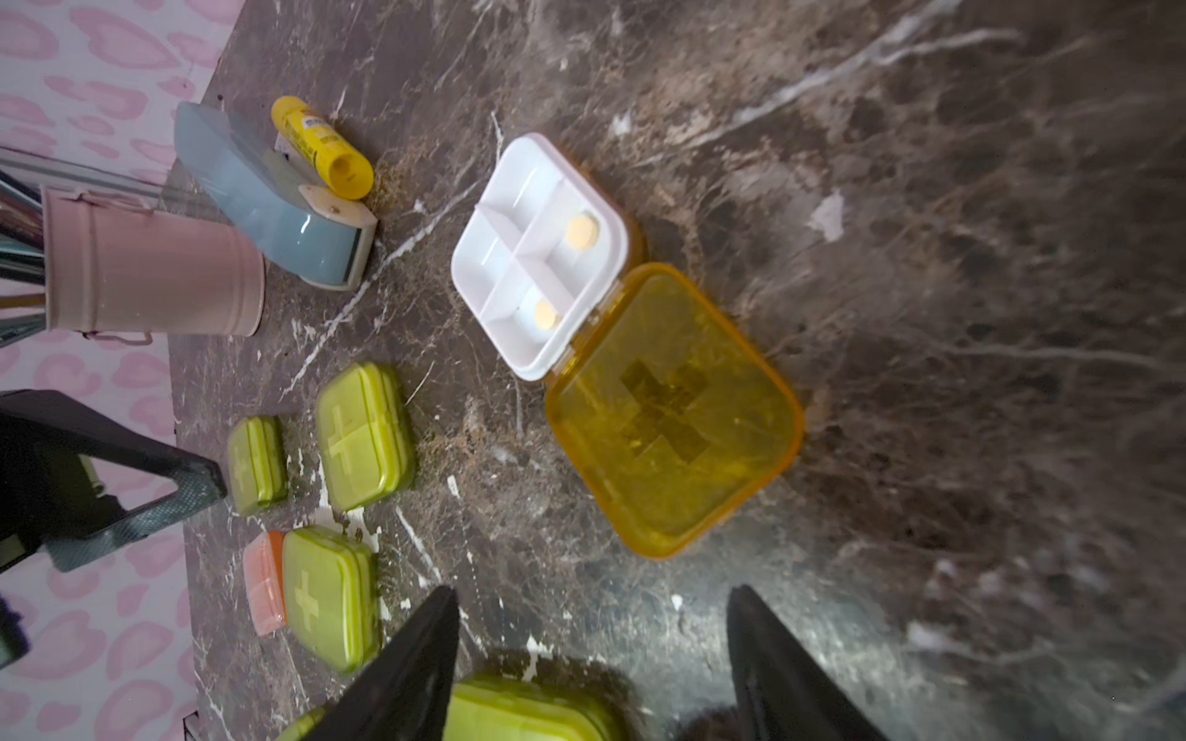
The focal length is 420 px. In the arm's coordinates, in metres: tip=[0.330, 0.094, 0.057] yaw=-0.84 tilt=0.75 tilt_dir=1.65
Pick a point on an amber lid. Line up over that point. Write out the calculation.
Amber lid: pixel (674, 411)
Where the gripper would land: (680, 536)
Gap right in the image ≈ -0.004 m
Gap up in the image ≈ 0.037 m
Image right, in the arm's axes = (cos(yaw), sin(yaw)) = (cos(-0.84), sin(-0.84)) = (0.667, -0.745)
Image up, in the arm's axes = (-sin(yaw), cos(yaw)) = (0.745, 0.667)
Move = gap right × image right + gap up × image up = -0.004 × (0.667, -0.745) + 0.037 × (0.745, 0.667) = (0.025, 0.028) m
Goal = tip + move = (0.330, 0.094) + (0.025, 0.028) = (0.355, 0.122) m
Length of the move = √(0.025² + 0.028²) = 0.038 m
Lined up before the move (within 0.02 m)? 0.038 ≥ 0.02, so no
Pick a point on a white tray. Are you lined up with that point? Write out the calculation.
White tray: pixel (539, 251)
Where the gripper would land: (680, 536)
Gap right in the image ≈ -0.048 m
Gap up in the image ≈ 0.089 m
Image right, in the arm's axes = (cos(yaw), sin(yaw)) = (cos(-0.84), sin(-0.84)) = (0.667, -0.745)
Image up, in the arm's axes = (-sin(yaw), cos(yaw)) = (0.745, 0.667)
Move = gap right × image right + gap up × image up = -0.048 × (0.667, -0.745) + 0.089 × (0.745, 0.667) = (0.034, 0.095) m
Goal = tip + move = (0.330, 0.094) + (0.034, 0.095) = (0.364, 0.189) m
Length of the move = √(0.034² + 0.095²) = 0.101 m
Lined up (within 0.02 m)? 0.101 ≥ 0.02, so no
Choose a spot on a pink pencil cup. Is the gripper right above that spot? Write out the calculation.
Pink pencil cup: pixel (153, 275)
Where the gripper would land: (680, 536)
Gap right in the image ≈ -0.382 m
Gap up in the image ≈ 0.107 m
Image right, in the arm's axes = (cos(yaw), sin(yaw)) = (cos(-0.84), sin(-0.84)) = (0.667, -0.745)
Image up, in the arm's axes = (-sin(yaw), cos(yaw)) = (0.745, 0.667)
Move = gap right × image right + gap up × image up = -0.382 × (0.667, -0.745) + 0.107 × (0.745, 0.667) = (-0.175, 0.356) m
Goal = tip + move = (0.330, 0.094) + (-0.175, 0.356) = (0.155, 0.450) m
Length of the move = √((-0.175)² + 0.356²) = 0.397 m
Lined up (within 0.02 m)? 0.397 ≥ 0.02, so no
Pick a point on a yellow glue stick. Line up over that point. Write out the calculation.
Yellow glue stick: pixel (322, 144)
Where the gripper would land: (680, 536)
Gap right in the image ≈ -0.208 m
Gap up in the image ≈ 0.165 m
Image right, in the arm's axes = (cos(yaw), sin(yaw)) = (cos(-0.84), sin(-0.84)) = (0.667, -0.745)
Image up, in the arm's axes = (-sin(yaw), cos(yaw)) = (0.745, 0.667)
Move = gap right × image right + gap up × image up = -0.208 × (0.667, -0.745) + 0.165 × (0.745, 0.667) = (-0.016, 0.265) m
Goal = tip + move = (0.330, 0.094) + (-0.016, 0.265) = (0.314, 0.359) m
Length of the move = √((-0.016)² + 0.265²) = 0.265 m
Lined up before the move (within 0.02 m)? 0.265 ≥ 0.02, so no
